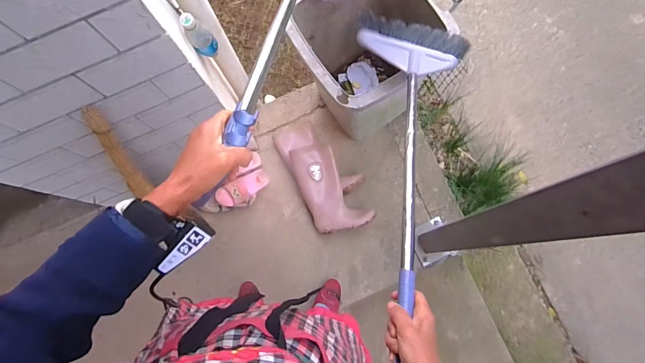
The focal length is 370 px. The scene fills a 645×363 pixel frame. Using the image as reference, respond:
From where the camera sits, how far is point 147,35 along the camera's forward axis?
0.691 m

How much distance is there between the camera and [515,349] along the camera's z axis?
1.512m

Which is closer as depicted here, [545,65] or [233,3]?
[545,65]

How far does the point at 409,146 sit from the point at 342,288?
763 millimetres

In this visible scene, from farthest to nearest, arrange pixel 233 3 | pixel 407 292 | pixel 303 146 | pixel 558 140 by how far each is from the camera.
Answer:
pixel 233 3
pixel 558 140
pixel 303 146
pixel 407 292

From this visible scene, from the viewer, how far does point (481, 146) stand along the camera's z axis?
5.567 ft

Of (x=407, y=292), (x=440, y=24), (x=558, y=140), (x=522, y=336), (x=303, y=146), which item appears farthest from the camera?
(x=558, y=140)

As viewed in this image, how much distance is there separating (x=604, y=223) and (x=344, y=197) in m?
0.923

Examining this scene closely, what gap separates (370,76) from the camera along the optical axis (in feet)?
4.562

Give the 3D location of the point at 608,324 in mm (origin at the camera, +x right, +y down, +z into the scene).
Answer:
(1198, 601, 1527)

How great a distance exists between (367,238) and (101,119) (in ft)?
2.947

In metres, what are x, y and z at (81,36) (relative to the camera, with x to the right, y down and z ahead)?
(-0.415, -0.249, 0.637)

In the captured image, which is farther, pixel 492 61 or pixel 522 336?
pixel 492 61

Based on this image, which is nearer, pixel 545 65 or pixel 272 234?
pixel 272 234

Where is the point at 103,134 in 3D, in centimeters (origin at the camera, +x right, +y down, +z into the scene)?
(-49.6, -10.7, 83.7)

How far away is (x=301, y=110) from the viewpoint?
57.08 inches

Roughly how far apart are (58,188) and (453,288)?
140.6 centimetres

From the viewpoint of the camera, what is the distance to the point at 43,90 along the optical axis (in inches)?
28.04

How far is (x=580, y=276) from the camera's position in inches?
62.23

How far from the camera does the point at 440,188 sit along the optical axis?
1.332 m

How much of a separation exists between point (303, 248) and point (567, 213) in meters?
0.992

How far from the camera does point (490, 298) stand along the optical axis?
5.117 feet

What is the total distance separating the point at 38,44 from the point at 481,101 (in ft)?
5.737
